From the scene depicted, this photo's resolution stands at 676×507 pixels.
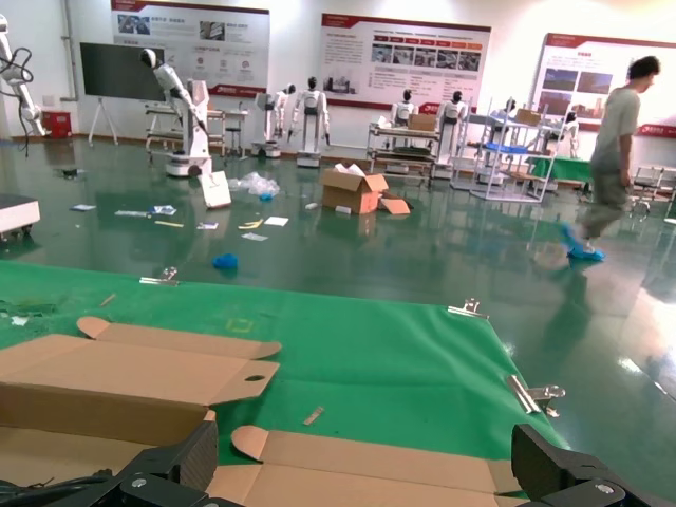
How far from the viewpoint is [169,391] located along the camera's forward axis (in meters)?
0.44

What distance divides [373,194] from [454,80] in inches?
115.39

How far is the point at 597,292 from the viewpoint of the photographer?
2.99 meters

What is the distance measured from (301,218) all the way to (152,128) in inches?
151.31

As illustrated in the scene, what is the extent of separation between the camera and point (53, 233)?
119.09 inches

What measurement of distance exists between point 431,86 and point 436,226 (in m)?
2.97

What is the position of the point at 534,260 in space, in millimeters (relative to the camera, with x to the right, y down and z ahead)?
(1701, 35, 3602)

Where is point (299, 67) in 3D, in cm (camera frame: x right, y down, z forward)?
(-62.5, -289.8, 631.1)

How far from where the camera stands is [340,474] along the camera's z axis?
16.01 inches

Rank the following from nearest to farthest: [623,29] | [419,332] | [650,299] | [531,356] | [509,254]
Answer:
1. [419,332]
2. [531,356]
3. [650,299]
4. [509,254]
5. [623,29]

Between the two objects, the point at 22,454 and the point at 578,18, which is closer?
the point at 22,454

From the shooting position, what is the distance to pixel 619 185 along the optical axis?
3.24m

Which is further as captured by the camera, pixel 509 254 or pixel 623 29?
pixel 623 29

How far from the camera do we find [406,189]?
5.85m

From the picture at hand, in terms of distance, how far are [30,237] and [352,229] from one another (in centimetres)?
254.3

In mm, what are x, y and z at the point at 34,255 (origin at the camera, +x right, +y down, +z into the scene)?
(-1992, -8, 2665)

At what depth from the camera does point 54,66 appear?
20.092 ft

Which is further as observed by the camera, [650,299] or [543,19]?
[543,19]

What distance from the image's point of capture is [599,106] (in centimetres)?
591.6

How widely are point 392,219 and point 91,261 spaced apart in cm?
283.9

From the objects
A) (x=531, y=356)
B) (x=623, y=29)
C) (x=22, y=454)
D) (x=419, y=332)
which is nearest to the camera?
(x=22, y=454)

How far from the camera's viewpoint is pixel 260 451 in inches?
16.77

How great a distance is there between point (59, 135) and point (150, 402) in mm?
7632
